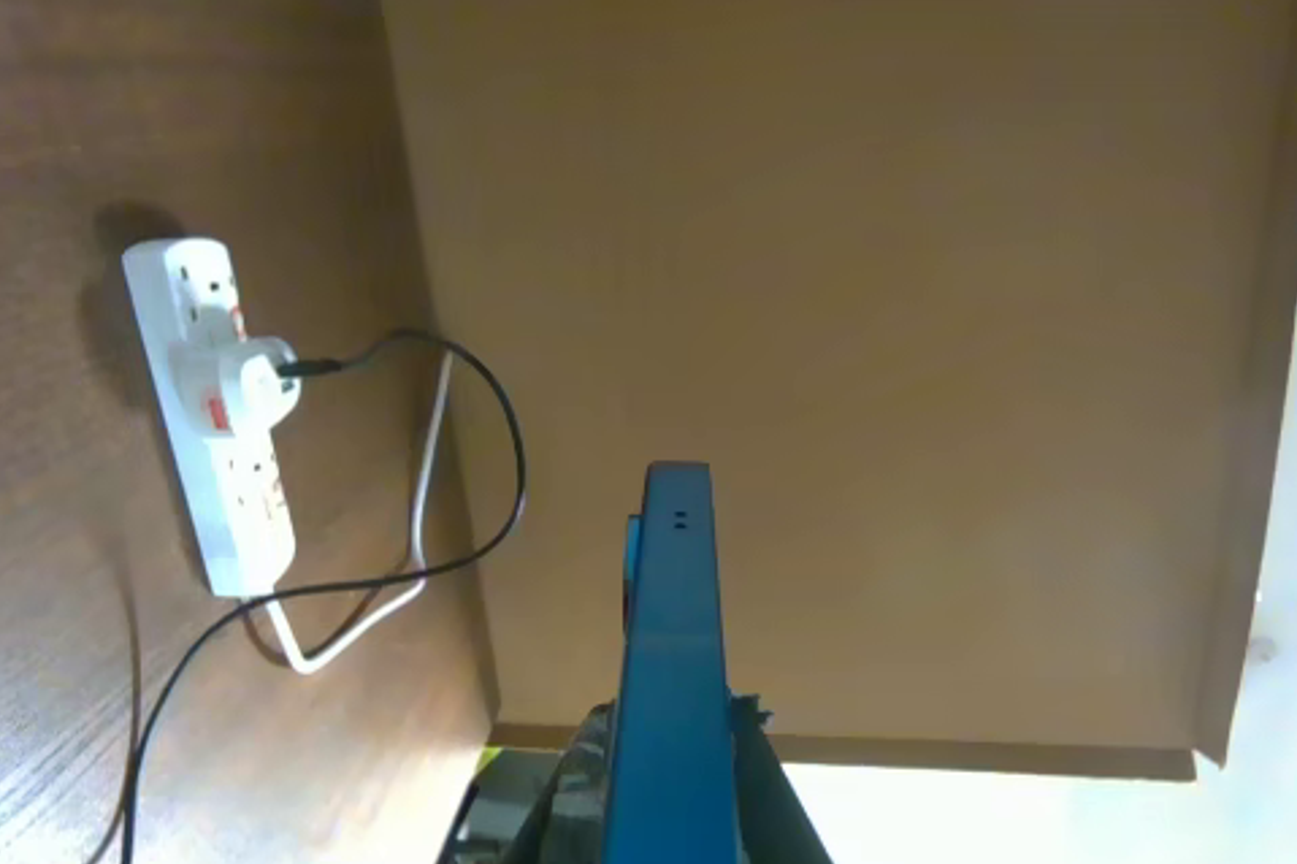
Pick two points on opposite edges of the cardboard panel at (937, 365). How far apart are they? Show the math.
True size ≈ 73.7 cm
Edges: (488, 365), (1287, 365)
Apparent size = 1287 − 488 = 799 px
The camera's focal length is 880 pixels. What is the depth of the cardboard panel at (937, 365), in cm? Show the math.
Depth = focal length × true size / apparent size = 880 × 73.7 / 799 = 81.2 cm
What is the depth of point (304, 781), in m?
0.61
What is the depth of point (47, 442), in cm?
40.3
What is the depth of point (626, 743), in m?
0.08
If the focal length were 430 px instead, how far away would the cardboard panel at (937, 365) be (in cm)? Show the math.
Depth = focal length × true size / apparent size = 430 × 73.7 / 799 = 39.7 cm
